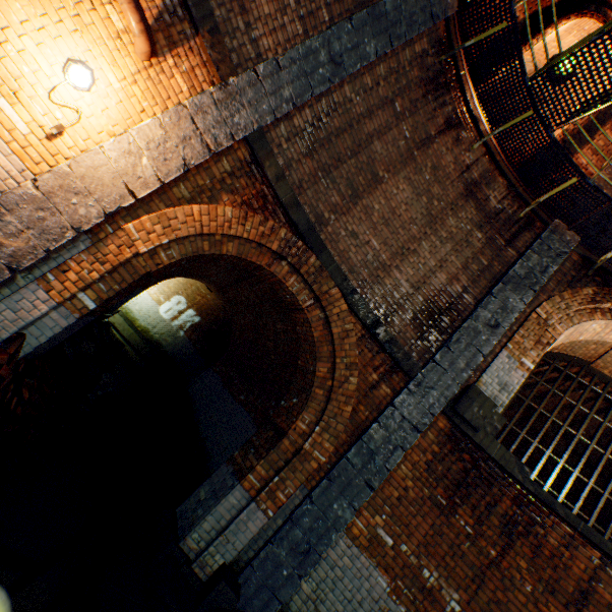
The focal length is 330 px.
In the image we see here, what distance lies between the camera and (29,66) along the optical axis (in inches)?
126

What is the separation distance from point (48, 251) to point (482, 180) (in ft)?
26.2

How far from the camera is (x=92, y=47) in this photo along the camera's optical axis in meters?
3.44

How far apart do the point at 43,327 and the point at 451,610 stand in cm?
663

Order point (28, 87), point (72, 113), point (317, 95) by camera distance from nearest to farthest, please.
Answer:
1. point (28, 87)
2. point (72, 113)
3. point (317, 95)

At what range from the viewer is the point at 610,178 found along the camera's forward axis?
301 inches

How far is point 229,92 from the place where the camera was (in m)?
4.26

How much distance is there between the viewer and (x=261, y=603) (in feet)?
14.4

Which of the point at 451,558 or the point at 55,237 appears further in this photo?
the point at 451,558

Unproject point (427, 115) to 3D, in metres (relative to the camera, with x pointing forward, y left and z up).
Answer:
(6.54, -2.44, 3.84)

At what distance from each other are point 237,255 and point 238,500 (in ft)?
12.1

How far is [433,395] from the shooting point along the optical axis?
563cm

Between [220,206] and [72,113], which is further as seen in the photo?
[220,206]

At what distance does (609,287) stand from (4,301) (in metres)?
10.4

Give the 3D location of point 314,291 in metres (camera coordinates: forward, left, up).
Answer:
(5.48, -0.14, 0.25)

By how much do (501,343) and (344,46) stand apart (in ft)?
19.3

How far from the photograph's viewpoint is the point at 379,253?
6.13 metres

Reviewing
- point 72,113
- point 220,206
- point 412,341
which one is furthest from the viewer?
point 412,341

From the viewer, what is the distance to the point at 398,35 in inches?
219

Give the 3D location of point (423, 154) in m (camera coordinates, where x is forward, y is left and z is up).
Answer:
(6.57, -2.37, 3.07)

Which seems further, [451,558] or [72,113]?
[451,558]

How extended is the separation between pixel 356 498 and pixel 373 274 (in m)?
3.69

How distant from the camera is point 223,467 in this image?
5.57 meters
